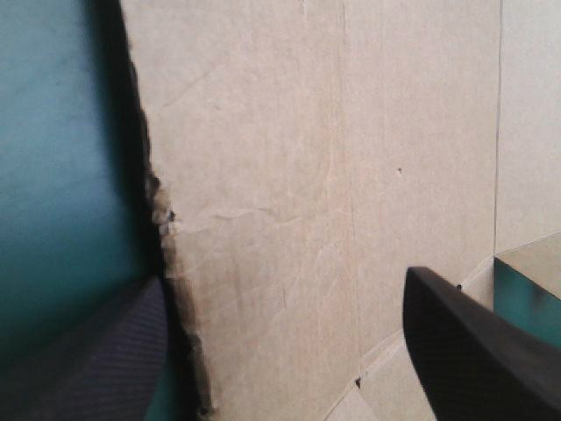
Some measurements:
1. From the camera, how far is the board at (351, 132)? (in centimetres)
around 17.1 cm
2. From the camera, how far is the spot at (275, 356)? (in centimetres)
around 15.4 cm
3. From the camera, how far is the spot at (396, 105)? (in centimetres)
around 19.1 cm
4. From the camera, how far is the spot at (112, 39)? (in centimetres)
around 10.1 cm
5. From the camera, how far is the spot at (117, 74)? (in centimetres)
around 10.3 cm
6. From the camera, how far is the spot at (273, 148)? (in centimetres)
around 14.1 cm
